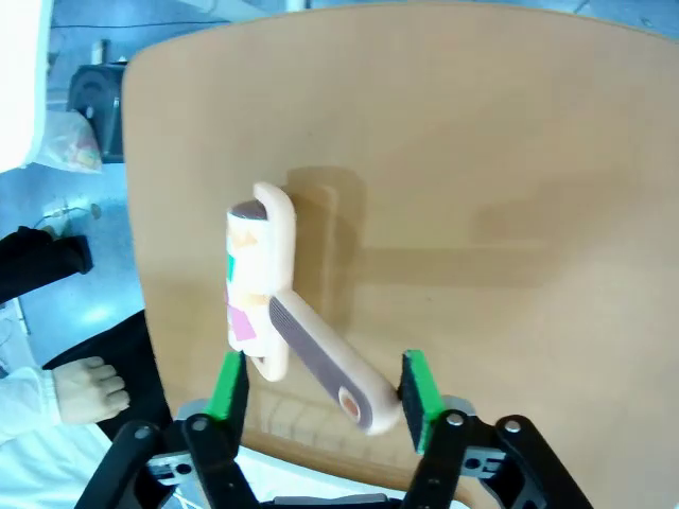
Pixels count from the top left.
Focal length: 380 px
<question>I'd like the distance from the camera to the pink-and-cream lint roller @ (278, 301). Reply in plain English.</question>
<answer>The distance from the camera to the pink-and-cream lint roller @ (278, 301) is 22.6 cm.</answer>
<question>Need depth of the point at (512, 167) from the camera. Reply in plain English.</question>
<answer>Seen from the camera, the point at (512, 167) lies at a depth of 20.8 cm.</answer>
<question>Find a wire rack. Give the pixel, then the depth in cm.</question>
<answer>I can't see the wire rack here.</answer>
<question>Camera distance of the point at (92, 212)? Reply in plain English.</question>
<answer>Along the camera's viewing axis, the point at (92, 212) is 147.3 cm out.</answer>
